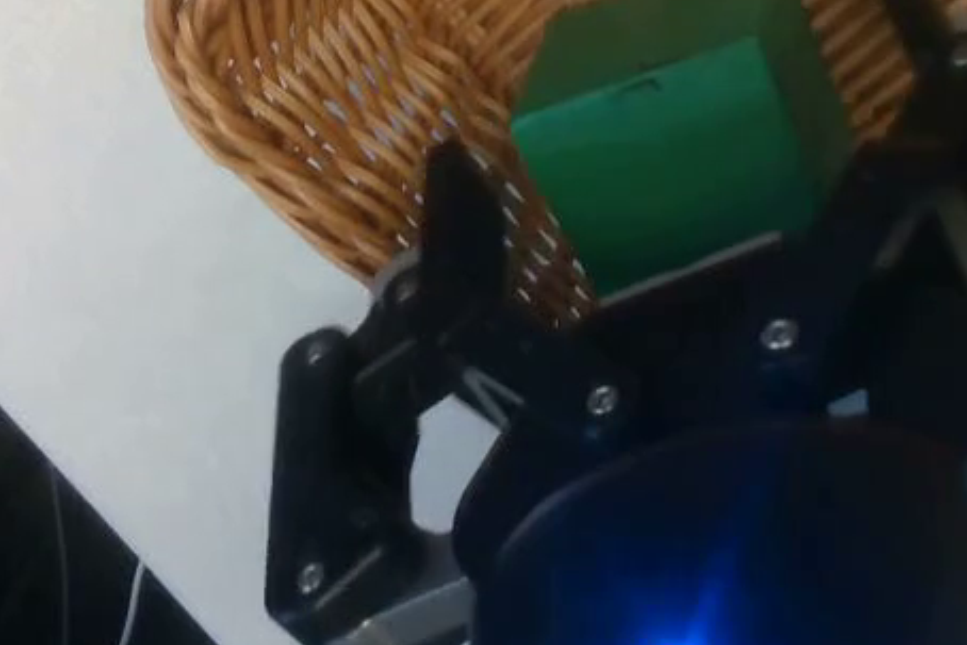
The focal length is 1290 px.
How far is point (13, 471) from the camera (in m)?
1.138
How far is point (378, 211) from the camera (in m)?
0.278
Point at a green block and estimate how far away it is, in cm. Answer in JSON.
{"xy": [680, 122], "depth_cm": 23.5}
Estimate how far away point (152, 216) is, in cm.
37.3
